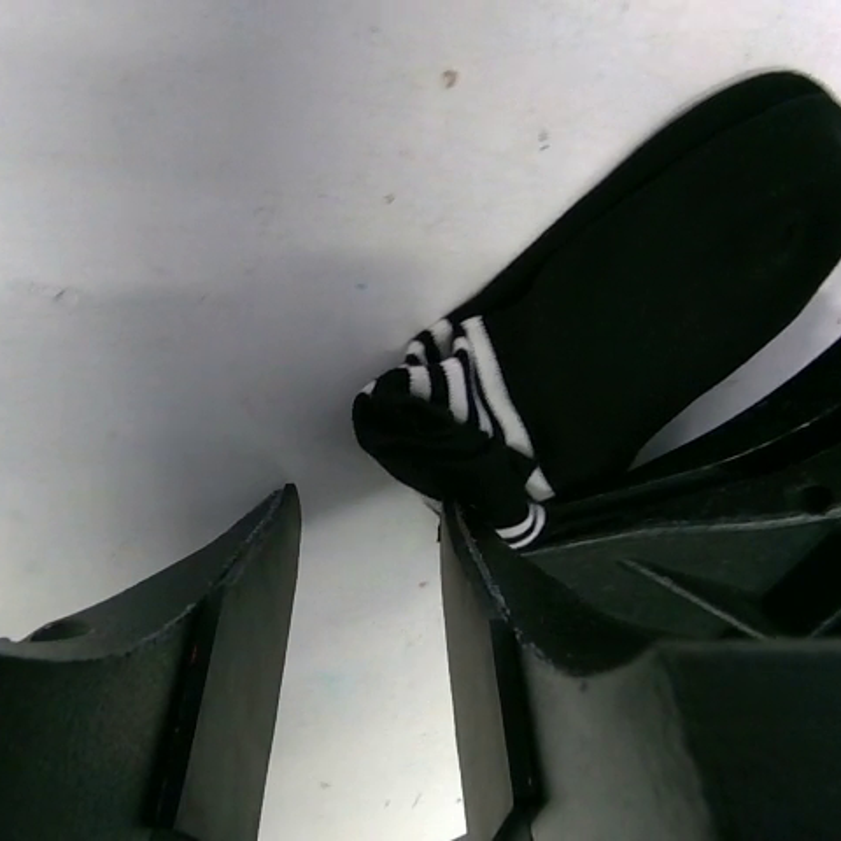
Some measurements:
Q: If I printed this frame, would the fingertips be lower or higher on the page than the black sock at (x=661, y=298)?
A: lower
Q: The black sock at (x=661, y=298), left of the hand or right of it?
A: right
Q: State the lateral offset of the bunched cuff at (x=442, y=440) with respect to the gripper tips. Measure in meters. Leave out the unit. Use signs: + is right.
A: +0.016
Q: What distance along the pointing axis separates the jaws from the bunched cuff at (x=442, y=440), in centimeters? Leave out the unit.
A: 1.0
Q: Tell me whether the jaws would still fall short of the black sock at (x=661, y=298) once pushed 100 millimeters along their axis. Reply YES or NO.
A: NO
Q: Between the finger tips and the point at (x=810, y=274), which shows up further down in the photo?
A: the finger tips
